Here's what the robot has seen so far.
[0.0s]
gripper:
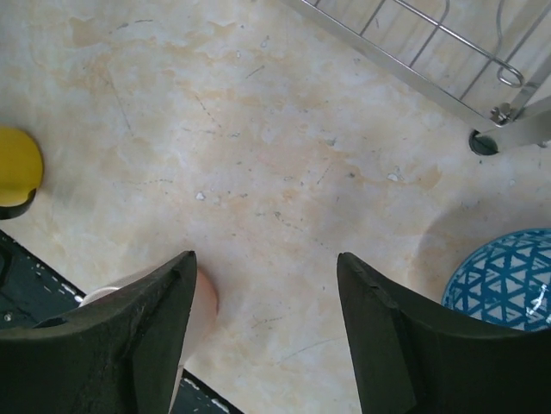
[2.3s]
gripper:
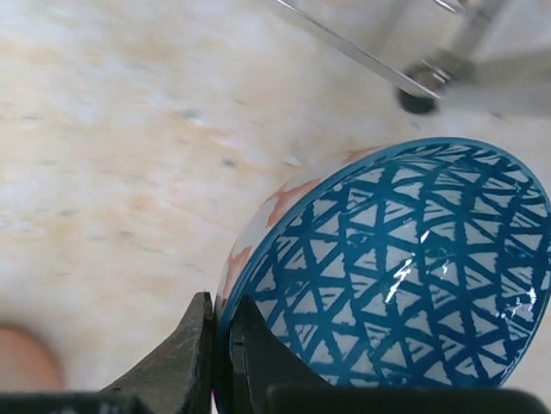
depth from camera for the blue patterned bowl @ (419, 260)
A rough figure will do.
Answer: 181 millimeters.
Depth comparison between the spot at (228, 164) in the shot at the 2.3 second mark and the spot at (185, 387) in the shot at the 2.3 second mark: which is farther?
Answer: The spot at (228, 164) in the shot at the 2.3 second mark.
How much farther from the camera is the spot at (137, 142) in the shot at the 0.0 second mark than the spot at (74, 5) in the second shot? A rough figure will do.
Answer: 99 millimeters.
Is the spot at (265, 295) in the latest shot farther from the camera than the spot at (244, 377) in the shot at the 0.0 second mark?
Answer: No.
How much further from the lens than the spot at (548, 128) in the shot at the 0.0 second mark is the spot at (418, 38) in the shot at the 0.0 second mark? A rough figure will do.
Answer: 86 millimeters.
